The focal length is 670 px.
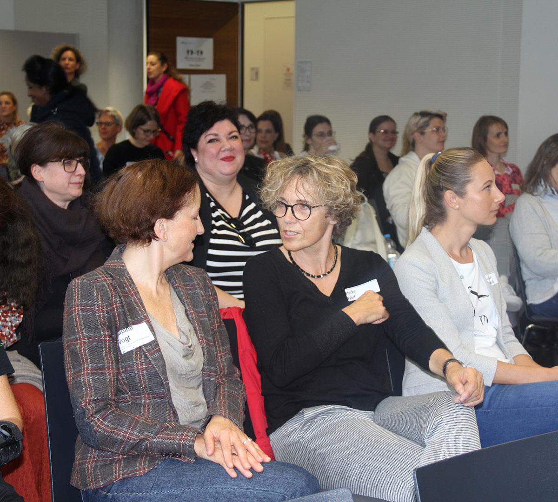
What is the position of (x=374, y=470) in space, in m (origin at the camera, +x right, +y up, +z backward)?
(0.25, -0.58, -1.77)

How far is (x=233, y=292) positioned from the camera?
9.38ft

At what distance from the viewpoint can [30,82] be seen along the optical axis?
196 inches

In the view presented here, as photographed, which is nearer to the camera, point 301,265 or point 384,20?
point 301,265

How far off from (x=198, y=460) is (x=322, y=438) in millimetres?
409

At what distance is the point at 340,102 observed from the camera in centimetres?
694

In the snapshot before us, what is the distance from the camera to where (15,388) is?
2.30 m

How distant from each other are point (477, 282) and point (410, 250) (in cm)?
29

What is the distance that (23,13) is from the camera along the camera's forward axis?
23.9 feet

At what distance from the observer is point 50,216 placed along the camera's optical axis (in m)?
2.92

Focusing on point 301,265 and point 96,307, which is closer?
point 96,307

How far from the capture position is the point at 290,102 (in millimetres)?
9094

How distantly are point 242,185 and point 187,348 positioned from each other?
1.43 metres

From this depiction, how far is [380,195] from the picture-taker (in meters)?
5.07

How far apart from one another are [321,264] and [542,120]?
4368mm

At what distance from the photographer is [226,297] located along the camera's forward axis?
266 centimetres

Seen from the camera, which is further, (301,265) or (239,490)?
(301,265)

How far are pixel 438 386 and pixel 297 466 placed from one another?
756 millimetres

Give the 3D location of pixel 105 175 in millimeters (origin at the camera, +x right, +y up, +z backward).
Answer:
(-1429, 620, -5523)

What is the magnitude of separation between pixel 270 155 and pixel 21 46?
3.21 m

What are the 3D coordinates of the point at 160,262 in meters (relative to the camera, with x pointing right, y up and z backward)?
(-0.34, -0.03, -1.91)

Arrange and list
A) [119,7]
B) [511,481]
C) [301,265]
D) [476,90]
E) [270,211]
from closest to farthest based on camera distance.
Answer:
[511,481]
[301,265]
[270,211]
[476,90]
[119,7]

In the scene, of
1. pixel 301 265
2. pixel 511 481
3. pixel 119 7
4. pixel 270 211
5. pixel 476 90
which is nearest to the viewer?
pixel 511 481
